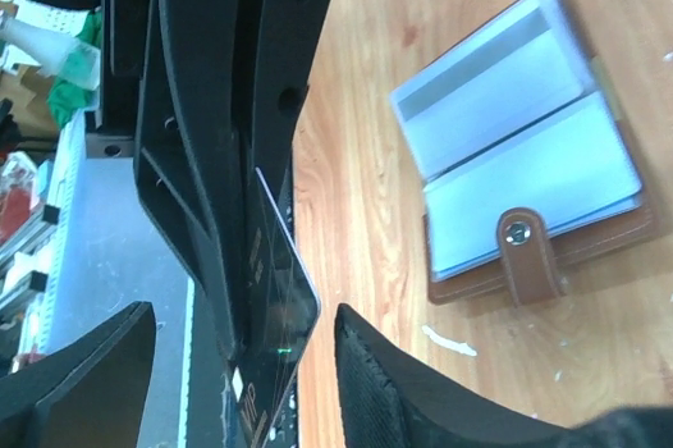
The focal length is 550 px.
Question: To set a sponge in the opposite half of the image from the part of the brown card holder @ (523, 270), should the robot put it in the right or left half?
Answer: left

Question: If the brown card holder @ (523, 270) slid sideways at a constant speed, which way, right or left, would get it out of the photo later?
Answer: left

